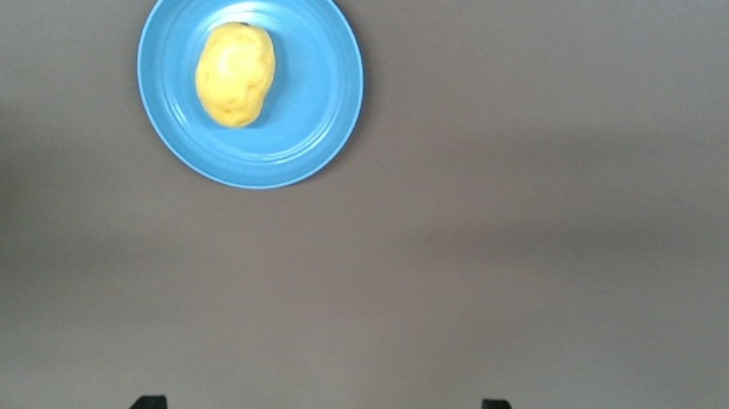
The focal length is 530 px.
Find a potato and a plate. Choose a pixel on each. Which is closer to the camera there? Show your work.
Potato: pixel (236, 76), depth ≈ 44.2 cm
Plate: pixel (321, 103), depth ≈ 49.7 cm
Compare the depths: 44.2 < 49.7
Answer: potato
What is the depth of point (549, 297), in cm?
57.8
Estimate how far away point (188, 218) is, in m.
0.541
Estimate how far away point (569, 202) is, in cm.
54.1
